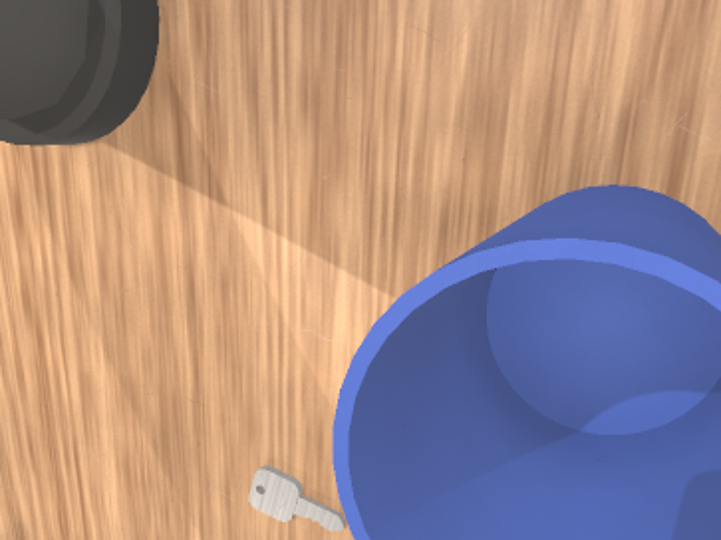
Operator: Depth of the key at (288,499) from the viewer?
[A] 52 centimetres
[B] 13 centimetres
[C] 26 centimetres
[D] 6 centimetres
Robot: [C]
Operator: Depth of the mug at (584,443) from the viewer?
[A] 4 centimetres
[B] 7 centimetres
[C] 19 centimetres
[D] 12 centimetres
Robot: [C]
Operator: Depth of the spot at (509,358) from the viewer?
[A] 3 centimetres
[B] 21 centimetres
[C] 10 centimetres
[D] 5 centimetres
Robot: [B]
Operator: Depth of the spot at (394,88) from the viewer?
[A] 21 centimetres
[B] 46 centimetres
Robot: [A]
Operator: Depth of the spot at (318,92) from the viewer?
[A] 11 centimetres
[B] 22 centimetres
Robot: [B]
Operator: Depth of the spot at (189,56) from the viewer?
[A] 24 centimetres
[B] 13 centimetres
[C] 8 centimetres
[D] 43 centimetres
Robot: [A]
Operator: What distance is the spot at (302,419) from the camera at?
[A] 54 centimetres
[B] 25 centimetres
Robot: [B]
